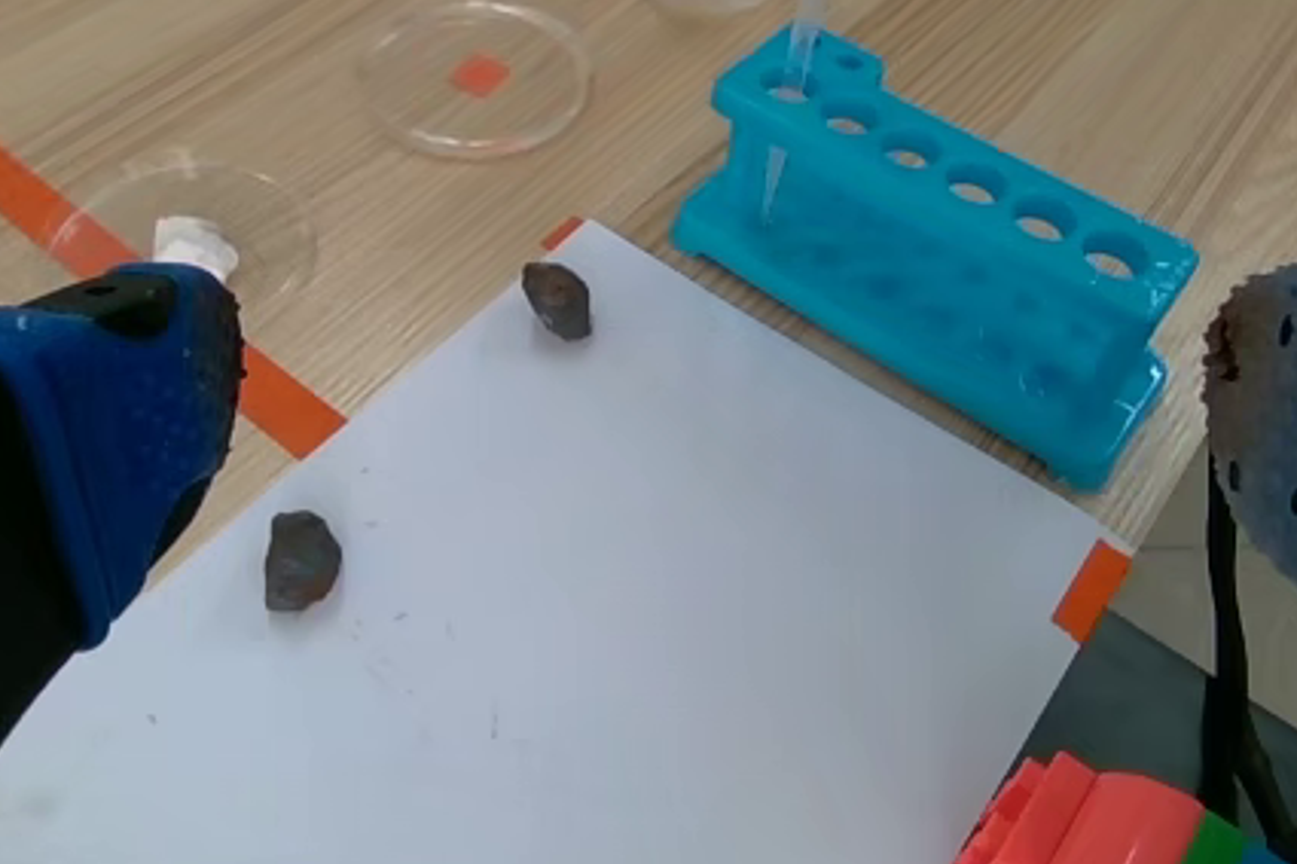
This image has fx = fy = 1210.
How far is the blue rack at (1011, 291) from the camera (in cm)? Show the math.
True span ≈ 16.1 cm
Edge pixels: (729, 122), (1162, 384)
Apparent span = √((1162 − 729)² + (384 − 122)²) = 506 px
Distance = focal length × true span ÷ apparent span = 1210 × 16.1 ÷ 506 = 38.5 cm
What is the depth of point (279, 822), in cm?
29.3
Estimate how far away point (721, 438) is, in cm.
37.4
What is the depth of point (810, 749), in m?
0.312
